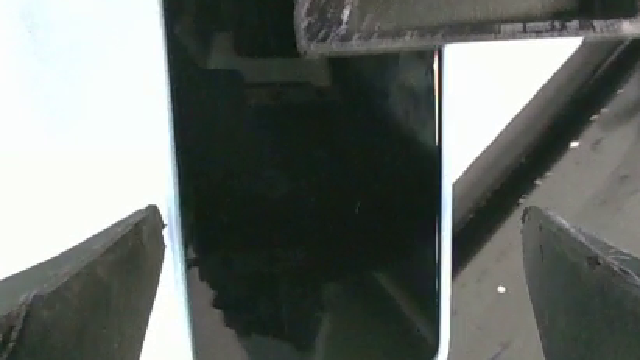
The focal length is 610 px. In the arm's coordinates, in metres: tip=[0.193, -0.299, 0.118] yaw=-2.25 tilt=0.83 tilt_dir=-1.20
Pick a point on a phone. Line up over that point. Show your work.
Phone: pixel (298, 239)
Where the gripper would land: (318, 209)
Gap right in the image ≈ -0.005 m
Gap up in the image ≈ -0.008 m
Image right, in the arm's axes = (cos(yaw), sin(yaw)) = (cos(-2.25), sin(-2.25)) = (-0.628, -0.778)
Image up, in the arm's axes = (-sin(yaw), cos(yaw)) = (0.778, -0.628)
Move = gap right × image right + gap up × image up = -0.005 × (-0.628, -0.778) + (-0.008) × (0.778, -0.628) = (-0.003, 0.009) m
Target = tip + move = (0.193, -0.299) + (-0.003, 0.009) = (0.190, -0.290) m
Length of the move = √((-0.003)² + 0.009²) = 0.009 m
Lined up before moving (within 0.02 m)? 0.009 < 0.02, so yes
